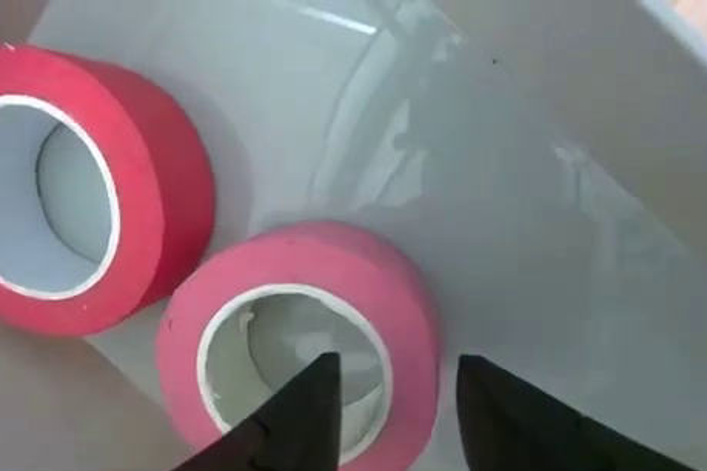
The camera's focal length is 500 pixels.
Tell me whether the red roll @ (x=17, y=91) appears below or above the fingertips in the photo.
In the photo, the red roll @ (x=17, y=91) is above the fingertips.
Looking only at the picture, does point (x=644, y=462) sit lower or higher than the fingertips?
In the picture, point (x=644, y=462) appears lower than the fingertips.
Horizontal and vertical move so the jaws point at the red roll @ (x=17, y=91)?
Jog 76 millimeters left and 57 millimeters up.
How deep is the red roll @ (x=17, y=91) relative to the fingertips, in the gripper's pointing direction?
Close to 8 millimeters.
